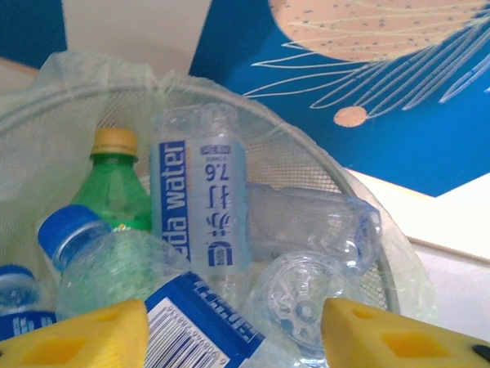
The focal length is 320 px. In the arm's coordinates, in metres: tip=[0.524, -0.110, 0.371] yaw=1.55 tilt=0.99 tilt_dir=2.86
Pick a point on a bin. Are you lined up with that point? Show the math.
Bin: pixel (298, 168)
Spot straight below the gripper: (196, 329)
Gap right in the picture ≈ 0.075 m
Gap up in the picture ≈ 0.109 m
Picture right, in the arm's axes = (cos(yaw), sin(yaw)) = (cos(1.55), sin(1.55)) = (0.021, 1.000)
Picture up, in the arm's axes = (-sin(yaw), cos(yaw)) = (-1.000, 0.021)
Move = gap right · picture right + gap up · picture up = 0.075 · (0.021, 1.000) + 0.109 · (-1.000, 0.021) = (-0.107, 0.077) m
Goal = tip + move = (0.524, -0.110) + (-0.107, 0.077) = (0.417, -0.033) m
Distance to move = √((-0.107)² + 0.077²) = 0.132 m
Lined up (within 0.02 m)? 0.132 ≥ 0.02, so no
